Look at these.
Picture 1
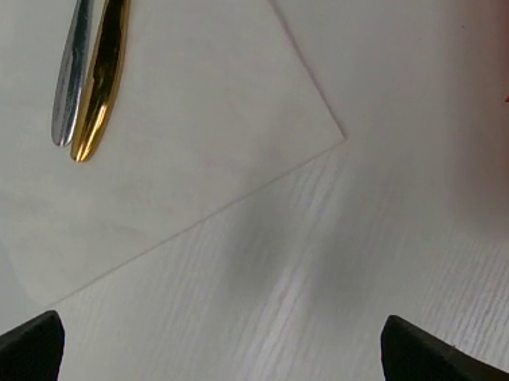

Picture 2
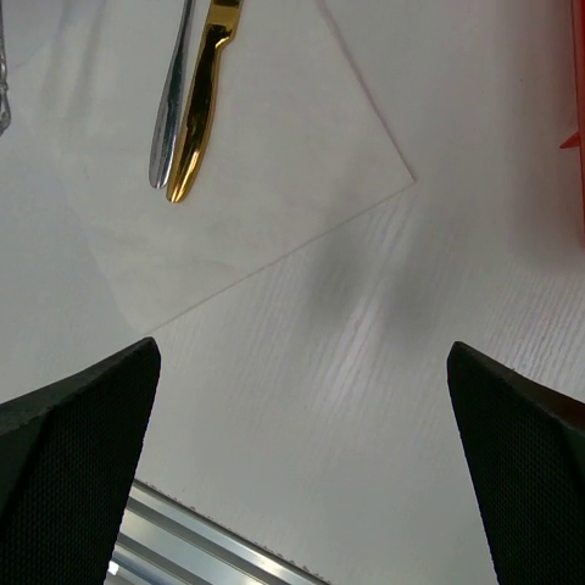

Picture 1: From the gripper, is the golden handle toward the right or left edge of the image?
left
